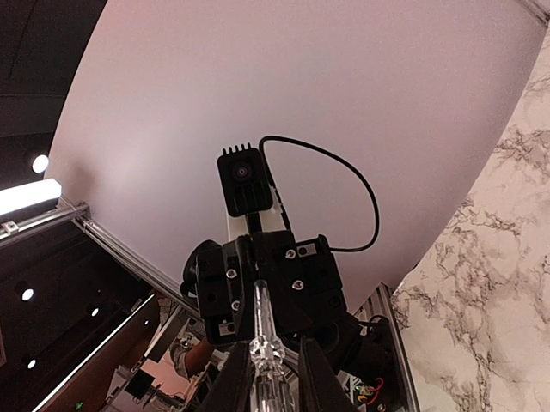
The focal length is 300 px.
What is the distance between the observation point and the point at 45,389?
2.76 meters

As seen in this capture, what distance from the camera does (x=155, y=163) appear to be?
63.8cm

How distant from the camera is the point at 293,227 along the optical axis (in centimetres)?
60.6

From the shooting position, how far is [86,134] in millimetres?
663

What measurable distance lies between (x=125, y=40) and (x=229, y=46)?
0.28 meters

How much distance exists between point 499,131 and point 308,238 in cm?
46.4

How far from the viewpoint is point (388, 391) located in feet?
1.07

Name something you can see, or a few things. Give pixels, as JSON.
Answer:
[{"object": "clear pen-like stick", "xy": [262, 343]}]

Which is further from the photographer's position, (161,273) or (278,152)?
(161,273)

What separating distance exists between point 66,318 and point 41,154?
2.76m

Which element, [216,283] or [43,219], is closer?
[216,283]

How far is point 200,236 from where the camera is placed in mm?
656

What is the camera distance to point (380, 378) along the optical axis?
357 millimetres

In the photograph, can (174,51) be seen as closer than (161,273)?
Yes

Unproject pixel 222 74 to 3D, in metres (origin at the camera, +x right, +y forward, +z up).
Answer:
(-0.094, 0.558, 0.263)

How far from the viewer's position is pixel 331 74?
514 millimetres

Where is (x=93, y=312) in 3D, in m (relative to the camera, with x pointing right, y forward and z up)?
(-2.857, 4.036, -1.765)

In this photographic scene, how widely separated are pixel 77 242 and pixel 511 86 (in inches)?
164.67
